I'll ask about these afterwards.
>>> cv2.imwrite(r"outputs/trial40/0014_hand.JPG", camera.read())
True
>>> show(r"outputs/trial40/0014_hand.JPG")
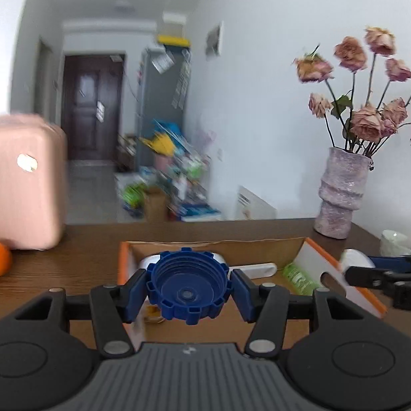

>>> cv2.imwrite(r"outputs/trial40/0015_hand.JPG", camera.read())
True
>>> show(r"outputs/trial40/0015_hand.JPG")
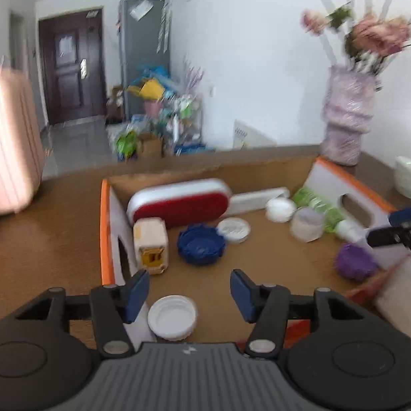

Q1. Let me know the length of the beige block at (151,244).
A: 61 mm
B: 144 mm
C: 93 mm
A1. A

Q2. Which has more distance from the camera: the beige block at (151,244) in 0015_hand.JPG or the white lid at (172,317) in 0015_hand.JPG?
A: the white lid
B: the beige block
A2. B

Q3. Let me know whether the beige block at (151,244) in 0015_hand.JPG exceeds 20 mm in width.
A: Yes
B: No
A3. A

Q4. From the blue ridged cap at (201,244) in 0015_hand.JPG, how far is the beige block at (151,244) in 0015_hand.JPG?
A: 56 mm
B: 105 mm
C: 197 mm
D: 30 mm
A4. A

